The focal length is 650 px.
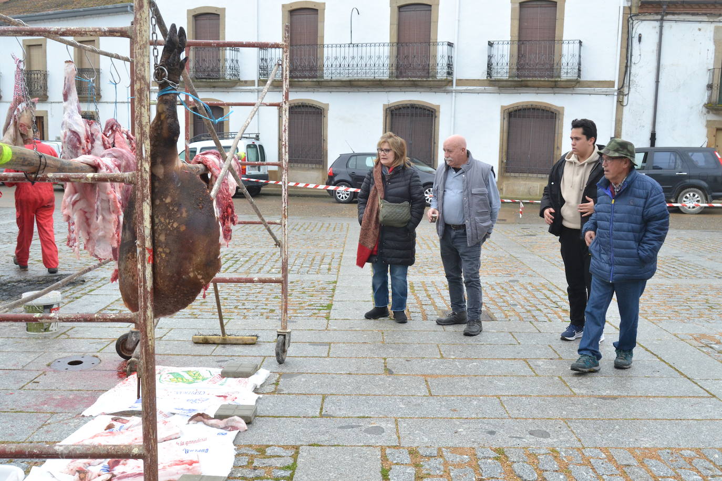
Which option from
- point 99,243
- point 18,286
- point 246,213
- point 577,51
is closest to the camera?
point 99,243

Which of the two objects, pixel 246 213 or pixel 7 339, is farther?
pixel 246 213

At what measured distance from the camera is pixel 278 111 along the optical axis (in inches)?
909

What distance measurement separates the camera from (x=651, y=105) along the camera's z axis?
834 inches

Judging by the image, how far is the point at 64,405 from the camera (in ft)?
12.8

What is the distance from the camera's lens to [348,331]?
5621 mm

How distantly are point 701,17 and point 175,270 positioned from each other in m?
22.7

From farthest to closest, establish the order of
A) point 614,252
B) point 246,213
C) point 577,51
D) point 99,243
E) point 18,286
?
point 577,51, point 246,213, point 18,286, point 614,252, point 99,243

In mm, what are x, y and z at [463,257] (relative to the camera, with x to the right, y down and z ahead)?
(917, 152, 5758)

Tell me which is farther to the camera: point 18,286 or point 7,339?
point 18,286

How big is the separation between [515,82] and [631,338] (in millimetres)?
18538

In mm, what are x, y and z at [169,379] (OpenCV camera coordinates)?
(-1257, 912, 4234)

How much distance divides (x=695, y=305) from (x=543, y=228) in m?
7.21

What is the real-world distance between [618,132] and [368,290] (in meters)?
17.0

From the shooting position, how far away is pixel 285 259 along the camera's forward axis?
473 cm

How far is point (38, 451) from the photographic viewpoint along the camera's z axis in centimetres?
232

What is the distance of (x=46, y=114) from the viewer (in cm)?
2588

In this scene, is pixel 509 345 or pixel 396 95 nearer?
pixel 509 345

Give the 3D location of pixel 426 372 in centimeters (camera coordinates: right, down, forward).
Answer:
(47, 95, 462)

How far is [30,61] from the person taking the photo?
26.5 m

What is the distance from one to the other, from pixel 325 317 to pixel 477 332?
144 centimetres

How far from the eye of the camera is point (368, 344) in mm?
5266

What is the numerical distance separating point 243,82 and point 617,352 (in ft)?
71.1
